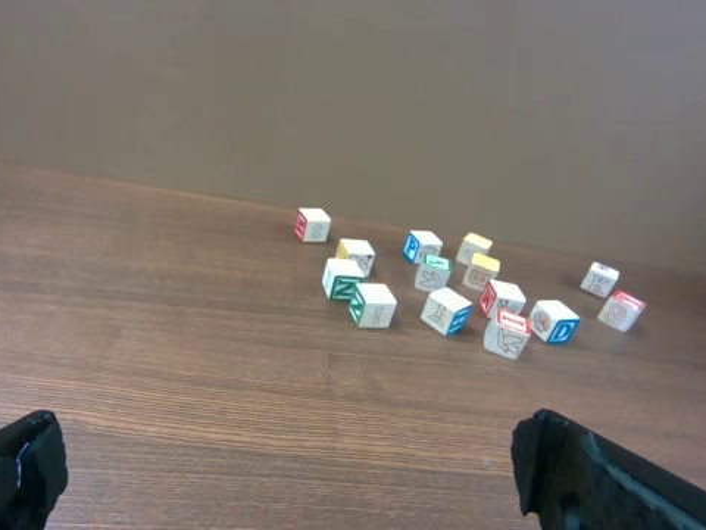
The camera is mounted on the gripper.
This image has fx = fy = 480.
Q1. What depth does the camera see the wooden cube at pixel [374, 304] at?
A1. approx. 41.7cm

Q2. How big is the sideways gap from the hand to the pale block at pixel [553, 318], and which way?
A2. 24.5cm right

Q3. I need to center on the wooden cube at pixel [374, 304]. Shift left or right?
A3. right

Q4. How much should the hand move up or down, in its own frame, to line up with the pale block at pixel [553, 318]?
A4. 17.4cm down

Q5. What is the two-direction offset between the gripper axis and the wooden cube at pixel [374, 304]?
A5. 6.6cm right / 14.1cm down

